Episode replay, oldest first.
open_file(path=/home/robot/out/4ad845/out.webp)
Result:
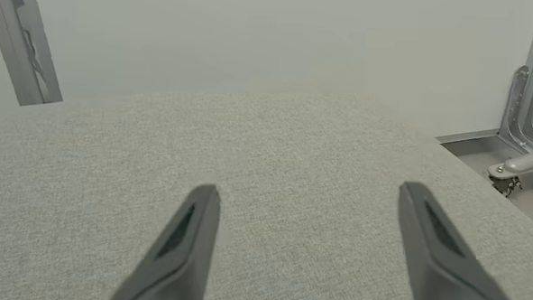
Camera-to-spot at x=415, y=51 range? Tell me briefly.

34.0 in, roughly.

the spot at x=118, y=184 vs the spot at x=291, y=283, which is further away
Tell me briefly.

The spot at x=118, y=184 is deeper.

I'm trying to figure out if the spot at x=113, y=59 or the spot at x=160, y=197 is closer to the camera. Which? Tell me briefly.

The spot at x=160, y=197 is nearer the lens.

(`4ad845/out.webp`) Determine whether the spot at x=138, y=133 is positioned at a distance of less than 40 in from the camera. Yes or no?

Yes

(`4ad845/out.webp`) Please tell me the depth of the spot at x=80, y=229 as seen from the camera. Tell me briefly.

11.7 in or so.

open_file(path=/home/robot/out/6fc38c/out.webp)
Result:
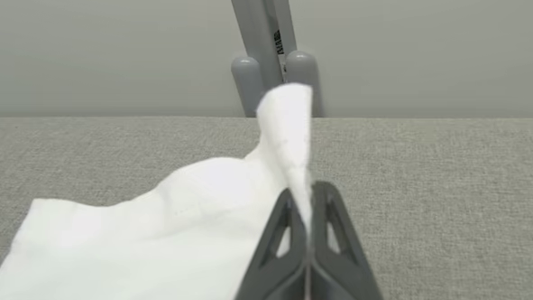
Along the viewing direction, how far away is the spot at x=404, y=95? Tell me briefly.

22.3 in, roughly.

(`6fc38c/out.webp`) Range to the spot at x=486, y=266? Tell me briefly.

The spot at x=486, y=266 sits about 8.5 in away.

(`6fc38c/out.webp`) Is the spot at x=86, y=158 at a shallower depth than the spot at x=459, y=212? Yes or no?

No

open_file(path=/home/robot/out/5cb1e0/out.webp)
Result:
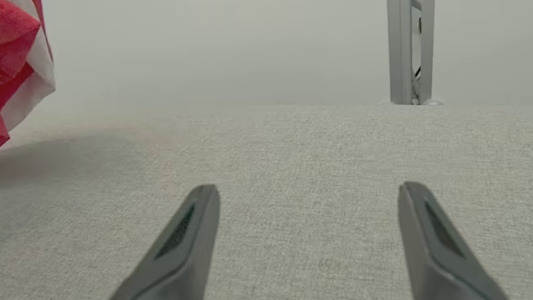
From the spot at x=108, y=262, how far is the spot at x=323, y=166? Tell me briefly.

Best guess: 6.1 in.

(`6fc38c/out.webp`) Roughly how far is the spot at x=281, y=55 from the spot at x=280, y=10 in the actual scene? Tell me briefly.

Around 2.7 in, point to point.

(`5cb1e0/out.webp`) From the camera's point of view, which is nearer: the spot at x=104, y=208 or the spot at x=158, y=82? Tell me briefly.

The closer one is the spot at x=104, y=208.

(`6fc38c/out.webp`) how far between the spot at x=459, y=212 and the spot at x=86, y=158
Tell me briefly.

Straight line: 9.7 in.

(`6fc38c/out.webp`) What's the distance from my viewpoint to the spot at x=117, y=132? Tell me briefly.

It's roughly 13.4 in from the lens.

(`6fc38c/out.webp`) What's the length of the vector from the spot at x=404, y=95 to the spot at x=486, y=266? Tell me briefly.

Estimated: 15.0 in.

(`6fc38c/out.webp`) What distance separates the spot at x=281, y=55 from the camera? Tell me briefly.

Its depth is about 22.6 in.

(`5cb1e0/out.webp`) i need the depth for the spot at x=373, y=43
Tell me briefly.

26.3 in from the camera.

